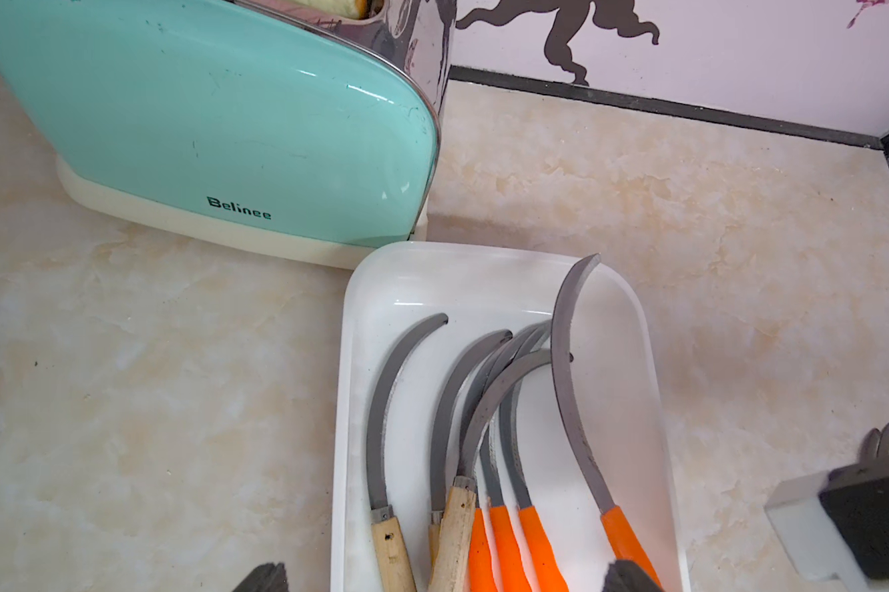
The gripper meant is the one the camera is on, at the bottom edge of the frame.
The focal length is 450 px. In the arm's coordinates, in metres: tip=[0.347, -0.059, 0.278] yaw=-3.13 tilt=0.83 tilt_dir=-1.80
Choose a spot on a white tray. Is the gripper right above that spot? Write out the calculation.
White tray: pixel (496, 288)
Going straight down, the gripper lands at: (354, 527)
Gap right in the image ≈ 0.111 m
Gap up in the image ≈ 0.180 m
Image right, in the arm's axes = (cos(yaw), sin(yaw)) = (cos(-3.13), sin(-3.13)) = (-1.000, -0.012)
Image up, in the arm's axes = (-sin(yaw), cos(yaw)) = (0.012, -1.000)
Move = gap right · image right + gap up · image up = 0.111 · (-1.000, -0.012) + 0.180 · (0.012, -1.000) = (-0.109, -0.181) m
New position = tip + move = (0.347, -0.059) + (-0.109, -0.181) = (0.238, -0.240) m
Length of the move = √((-0.109)² + (-0.181)²) = 0.211 m
Lined up (within 0.02 m)? 0.211 ≥ 0.02, so no
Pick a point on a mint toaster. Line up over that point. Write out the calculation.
Mint toaster: pixel (237, 118)
Going straight down, the gripper lands at: (354, 527)
Gap right in the image ≈ -0.083 m
Gap up in the image ≈ 0.200 m
Image right, in the arm's axes = (cos(yaw), sin(yaw)) = (cos(-3.13), sin(-3.13)) = (-1.000, -0.012)
Image up, in the arm's axes = (-sin(yaw), cos(yaw)) = (0.012, -1.000)
Move = gap right · image right + gap up · image up = -0.083 · (-1.000, -0.012) + 0.200 · (0.012, -1.000) = (0.085, -0.199) m
New position = tip + move = (0.347, -0.059) + (0.085, -0.199) = (0.432, -0.258) m
Length of the move = √(0.085² + (-0.199)²) = 0.216 m
Lined up already (within 0.02 m)? 0.216 ≥ 0.02, so no
